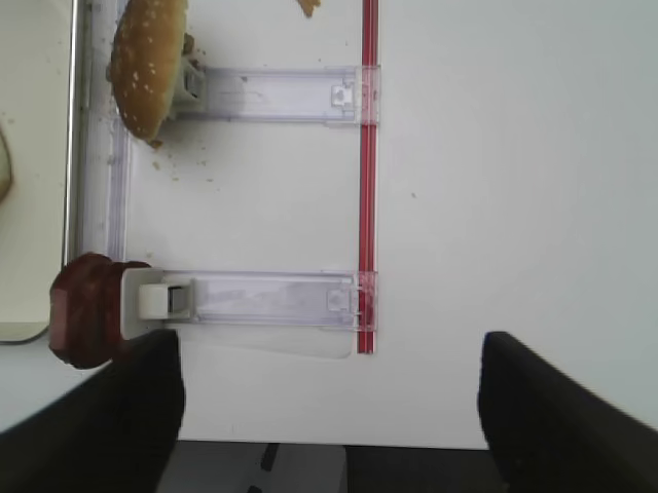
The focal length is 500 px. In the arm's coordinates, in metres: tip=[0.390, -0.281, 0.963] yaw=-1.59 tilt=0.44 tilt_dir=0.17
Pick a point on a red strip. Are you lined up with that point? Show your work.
Red strip: at (366, 231)
Going straight down, the gripper lands at: (357, 299)
Error right in the picture ≈ 0.006 m
Error up in the picture ≈ 0.044 m
Picture right, in the arm's axes = (cos(yaw), sin(yaw)) = (cos(-1.59), sin(-1.59)) = (-0.019, -1.000)
Picture up, in the arm's axes = (-sin(yaw), cos(yaw)) = (1.000, -0.019)
Move = error right * picture right + error up * picture up = 0.006 * (-0.019, -1.000) + 0.044 * (1.000, -0.019) = (0.044, -0.007) m
Target = tip + move = (0.390, -0.281) + (0.044, -0.007) = (0.434, -0.288) m
Distance to move = sqrt(0.044^2 + (-0.007)^2) = 0.045 m
Lined up (within 0.02 m)? 0.045 >= 0.02, so no
